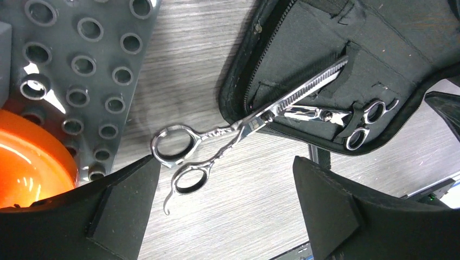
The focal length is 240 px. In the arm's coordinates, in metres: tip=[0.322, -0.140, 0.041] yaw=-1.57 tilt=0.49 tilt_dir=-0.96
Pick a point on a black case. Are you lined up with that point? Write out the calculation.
Black case: pixel (396, 35)
Where the gripper would land: (210, 136)
Offset right in the picture: about 0.151 m
Offset up in the picture: about 0.060 m
Picture right, in the arm's axes = (cos(yaw), sin(yaw)) = (cos(-1.57), sin(-1.57)) = (0.001, -1.000)
Picture up, in the arm's axes = (-sin(yaw), cos(yaw)) = (1.000, 0.001)
Move = offset right * picture right + offset up * picture up = 0.151 * (0.001, -1.000) + 0.060 * (1.000, 0.001) = (0.060, -0.151) m
Target = tip + move = (0.322, -0.140) + (0.060, -0.151) = (0.382, -0.291) m
Length of the move = sqrt(0.060^2 + (-0.151)^2) = 0.162 m
Lined up (within 0.02 m)? 0.162 >= 0.02, so no
